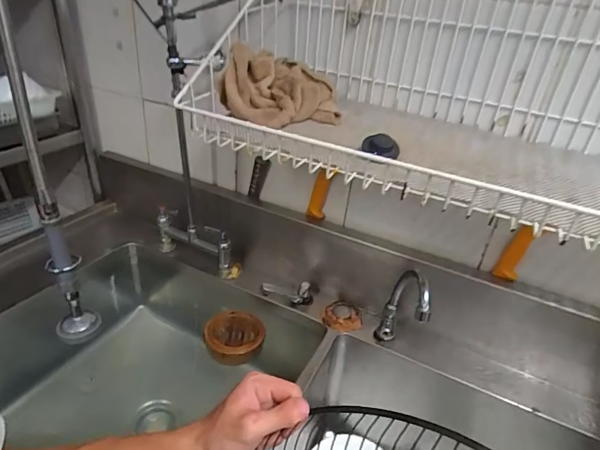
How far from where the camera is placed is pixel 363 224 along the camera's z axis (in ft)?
3.026

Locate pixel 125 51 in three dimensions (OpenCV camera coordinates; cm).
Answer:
(-45.1, -44.8, 103.7)

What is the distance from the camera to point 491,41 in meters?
0.651

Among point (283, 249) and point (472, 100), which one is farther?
point (283, 249)

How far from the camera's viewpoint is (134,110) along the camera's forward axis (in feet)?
3.627

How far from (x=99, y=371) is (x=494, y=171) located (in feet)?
3.436

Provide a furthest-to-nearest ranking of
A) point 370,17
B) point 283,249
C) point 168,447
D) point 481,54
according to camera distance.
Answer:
point 283,249 → point 370,17 → point 481,54 → point 168,447

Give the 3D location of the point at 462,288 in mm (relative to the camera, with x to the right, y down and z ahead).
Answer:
(330, 130, 817)

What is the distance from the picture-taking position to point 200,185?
41.26 inches

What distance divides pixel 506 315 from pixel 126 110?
107.4cm

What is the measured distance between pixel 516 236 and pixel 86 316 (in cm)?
78.6

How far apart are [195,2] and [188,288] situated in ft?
2.317

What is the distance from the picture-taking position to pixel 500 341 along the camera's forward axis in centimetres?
83.3

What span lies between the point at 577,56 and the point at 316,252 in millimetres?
615

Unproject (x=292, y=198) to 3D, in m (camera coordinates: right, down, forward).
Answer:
(-0.018, -0.065, 0.981)

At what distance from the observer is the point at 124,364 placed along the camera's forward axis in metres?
1.073

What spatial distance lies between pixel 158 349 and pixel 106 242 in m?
0.434

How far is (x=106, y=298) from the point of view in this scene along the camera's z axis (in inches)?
48.69

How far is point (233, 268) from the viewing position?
1.032 metres

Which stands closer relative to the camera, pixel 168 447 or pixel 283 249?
pixel 168 447

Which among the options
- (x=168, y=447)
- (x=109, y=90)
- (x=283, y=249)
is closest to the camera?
(x=168, y=447)

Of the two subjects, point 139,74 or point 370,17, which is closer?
point 370,17

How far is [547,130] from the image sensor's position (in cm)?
67.0
